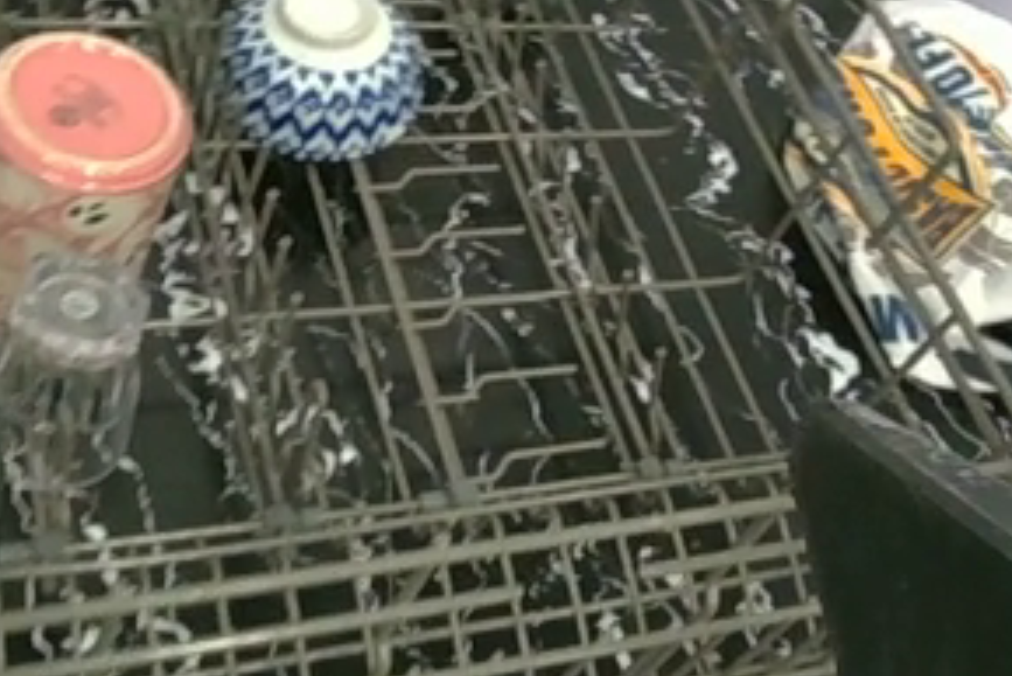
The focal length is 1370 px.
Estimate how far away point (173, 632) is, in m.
0.591
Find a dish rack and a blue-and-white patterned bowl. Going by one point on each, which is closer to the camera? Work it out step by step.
Dish rack: pixel (453, 492), depth ≈ 62.2 cm
Blue-and-white patterned bowl: pixel (320, 61), depth ≈ 69.8 cm
Compare the depths: 62.2 < 69.8
Closer: dish rack
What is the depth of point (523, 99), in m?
0.848
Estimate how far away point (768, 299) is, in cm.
80.4
